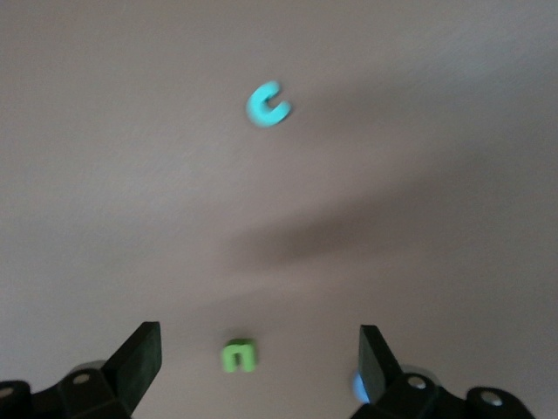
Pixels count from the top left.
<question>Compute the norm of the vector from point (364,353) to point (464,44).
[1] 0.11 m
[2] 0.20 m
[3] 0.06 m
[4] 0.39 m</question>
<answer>[2]</answer>
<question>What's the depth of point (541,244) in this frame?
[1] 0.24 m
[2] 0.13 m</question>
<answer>[1]</answer>
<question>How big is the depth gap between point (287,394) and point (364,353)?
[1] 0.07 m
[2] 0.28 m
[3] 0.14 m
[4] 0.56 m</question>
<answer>[3]</answer>
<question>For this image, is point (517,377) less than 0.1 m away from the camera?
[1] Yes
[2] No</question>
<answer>[2]</answer>
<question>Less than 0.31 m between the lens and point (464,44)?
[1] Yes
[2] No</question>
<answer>[1]</answer>
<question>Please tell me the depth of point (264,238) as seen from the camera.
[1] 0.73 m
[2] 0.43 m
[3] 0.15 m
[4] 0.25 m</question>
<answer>[4]</answer>
